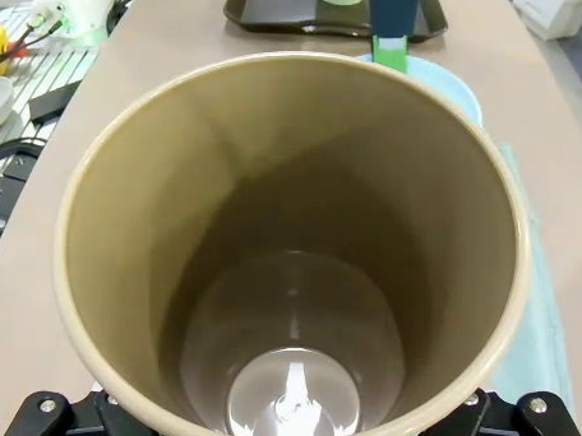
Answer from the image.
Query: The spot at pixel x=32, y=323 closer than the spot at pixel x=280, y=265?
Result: No.
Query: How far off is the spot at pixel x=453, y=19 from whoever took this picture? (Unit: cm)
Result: 57.8
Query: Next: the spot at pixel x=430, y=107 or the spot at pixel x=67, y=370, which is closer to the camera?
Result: spot at pixel x=430, y=107
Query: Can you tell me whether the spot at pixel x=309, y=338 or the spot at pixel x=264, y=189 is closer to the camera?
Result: spot at pixel x=264, y=189
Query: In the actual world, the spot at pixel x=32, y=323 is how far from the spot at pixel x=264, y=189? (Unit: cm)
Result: 28.3
